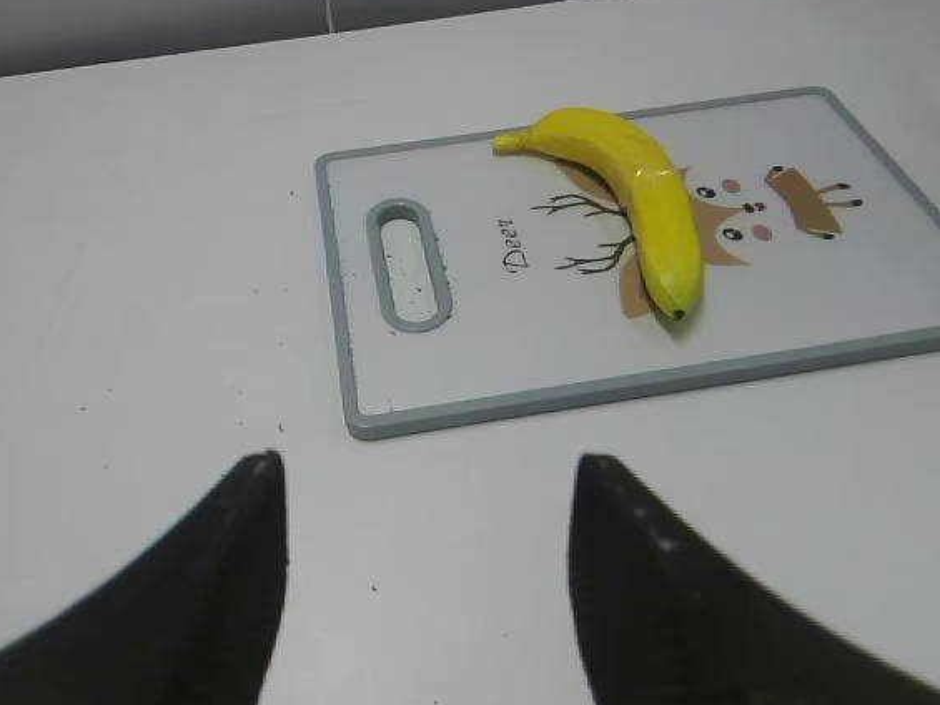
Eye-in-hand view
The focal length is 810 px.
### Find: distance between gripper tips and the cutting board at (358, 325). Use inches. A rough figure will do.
I'd put it at 14 in.

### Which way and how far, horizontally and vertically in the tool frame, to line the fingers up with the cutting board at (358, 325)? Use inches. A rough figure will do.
Shift 1 in to the left and 4 in down.

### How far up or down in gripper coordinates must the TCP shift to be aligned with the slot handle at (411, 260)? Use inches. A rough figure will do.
The TCP, moving up or down in the tool frame to center on the slot handle at (411, 260), needs to go 3 in down.

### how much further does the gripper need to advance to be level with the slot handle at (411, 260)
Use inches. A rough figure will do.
The slot handle at (411, 260): 15 in.

